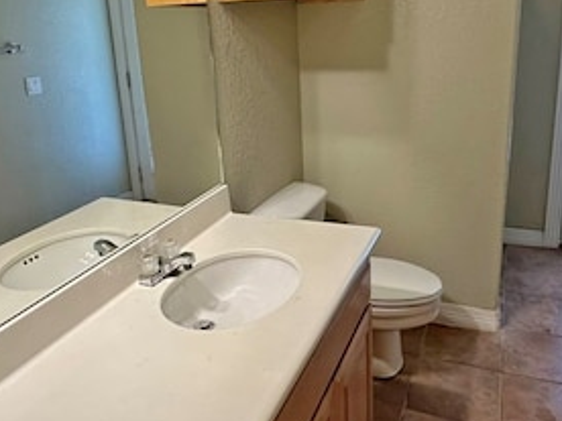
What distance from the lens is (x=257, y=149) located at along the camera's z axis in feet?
6.61

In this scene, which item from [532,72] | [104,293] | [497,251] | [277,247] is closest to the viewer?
[104,293]

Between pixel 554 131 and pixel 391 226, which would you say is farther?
pixel 554 131

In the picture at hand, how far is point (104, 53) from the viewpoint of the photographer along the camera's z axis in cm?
125

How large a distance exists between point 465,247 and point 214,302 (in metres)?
1.36

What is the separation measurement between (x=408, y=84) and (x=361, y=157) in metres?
0.39

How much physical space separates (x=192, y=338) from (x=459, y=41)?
162 cm

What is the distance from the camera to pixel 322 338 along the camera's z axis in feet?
3.83

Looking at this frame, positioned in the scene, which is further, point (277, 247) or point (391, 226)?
point (391, 226)

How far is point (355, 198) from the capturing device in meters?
2.49

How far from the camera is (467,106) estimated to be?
7.04 feet

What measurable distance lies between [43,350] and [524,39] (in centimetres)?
291

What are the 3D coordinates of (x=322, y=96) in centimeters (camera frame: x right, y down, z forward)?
(19, -52, 235)

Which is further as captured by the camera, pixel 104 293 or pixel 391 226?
pixel 391 226

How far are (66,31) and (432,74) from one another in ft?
4.94

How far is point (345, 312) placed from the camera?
1337 millimetres

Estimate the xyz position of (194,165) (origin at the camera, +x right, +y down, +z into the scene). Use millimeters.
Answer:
(-269, -145, 1640)

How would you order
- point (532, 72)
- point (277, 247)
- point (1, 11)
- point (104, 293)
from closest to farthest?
point (1, 11)
point (104, 293)
point (277, 247)
point (532, 72)

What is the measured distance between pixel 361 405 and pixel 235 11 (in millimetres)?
1306

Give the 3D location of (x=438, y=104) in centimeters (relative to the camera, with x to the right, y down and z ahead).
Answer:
(66, -45, 219)

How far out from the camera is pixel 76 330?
1136mm

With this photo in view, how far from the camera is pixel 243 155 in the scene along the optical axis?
1908 mm

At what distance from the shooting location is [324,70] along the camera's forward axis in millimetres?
2299
